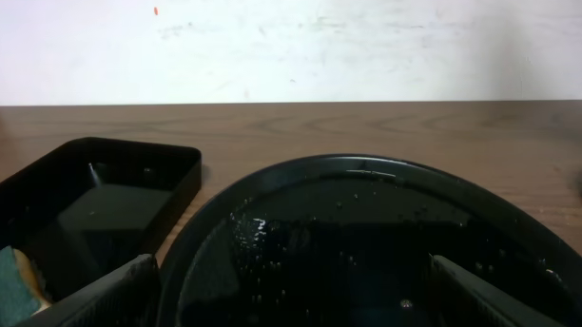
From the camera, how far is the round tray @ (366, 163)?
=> It's 39.8cm away.
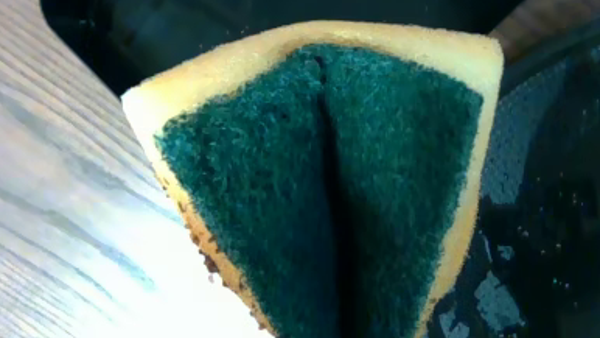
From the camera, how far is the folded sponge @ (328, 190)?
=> It's 7.0cm away.
